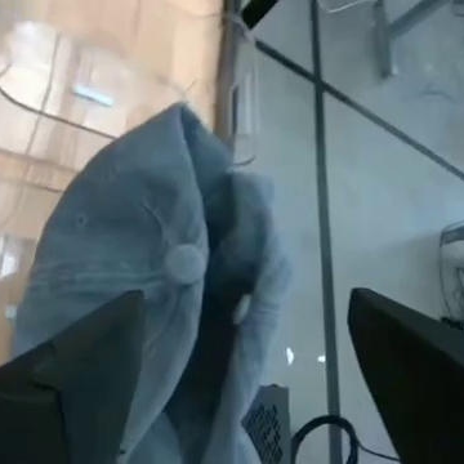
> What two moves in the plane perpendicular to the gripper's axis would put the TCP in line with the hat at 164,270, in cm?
left 2.8, then down 2.2
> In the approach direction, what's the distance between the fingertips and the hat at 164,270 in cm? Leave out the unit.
6.8
